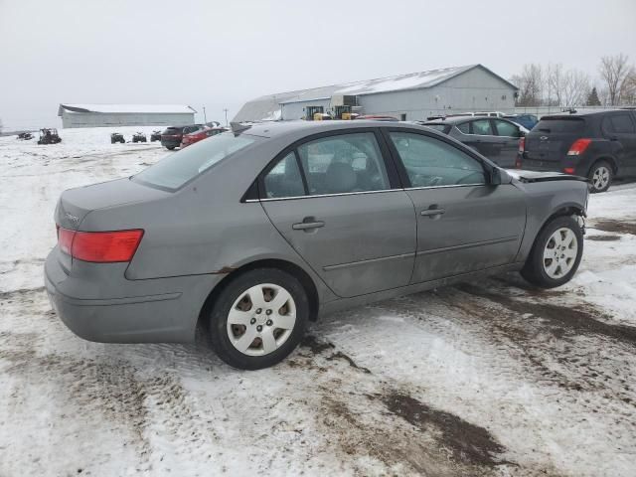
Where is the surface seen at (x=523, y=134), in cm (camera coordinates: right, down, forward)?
(501, -253, 1185)

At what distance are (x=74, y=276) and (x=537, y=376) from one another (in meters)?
2.82

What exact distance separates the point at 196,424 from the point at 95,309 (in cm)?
83

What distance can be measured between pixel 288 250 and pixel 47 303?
2.54 m

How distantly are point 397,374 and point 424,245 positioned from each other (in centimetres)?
100

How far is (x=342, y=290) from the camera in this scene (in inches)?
131

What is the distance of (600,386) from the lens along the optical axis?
9.50 ft

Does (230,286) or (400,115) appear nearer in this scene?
(230,286)

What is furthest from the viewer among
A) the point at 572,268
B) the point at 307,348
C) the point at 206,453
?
the point at 572,268

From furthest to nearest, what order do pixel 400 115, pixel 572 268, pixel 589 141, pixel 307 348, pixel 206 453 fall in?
pixel 400 115, pixel 589 141, pixel 572 268, pixel 307 348, pixel 206 453

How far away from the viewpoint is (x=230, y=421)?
2617mm

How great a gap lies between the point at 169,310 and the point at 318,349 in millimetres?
1124

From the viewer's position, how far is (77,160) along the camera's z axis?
854 inches

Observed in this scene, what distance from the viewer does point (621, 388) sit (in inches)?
113

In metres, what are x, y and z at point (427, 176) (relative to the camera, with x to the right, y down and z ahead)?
(0.84, -0.48, 3.73)

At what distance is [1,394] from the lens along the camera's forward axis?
2.87 metres

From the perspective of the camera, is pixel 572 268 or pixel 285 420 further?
pixel 572 268

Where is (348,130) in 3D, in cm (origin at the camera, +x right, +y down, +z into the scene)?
(22, -78, 350)

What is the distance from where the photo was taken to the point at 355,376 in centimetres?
306

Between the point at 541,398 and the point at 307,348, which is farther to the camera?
the point at 307,348

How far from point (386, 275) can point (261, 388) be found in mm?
1173

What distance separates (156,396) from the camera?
9.40 ft

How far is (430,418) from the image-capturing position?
2619 mm
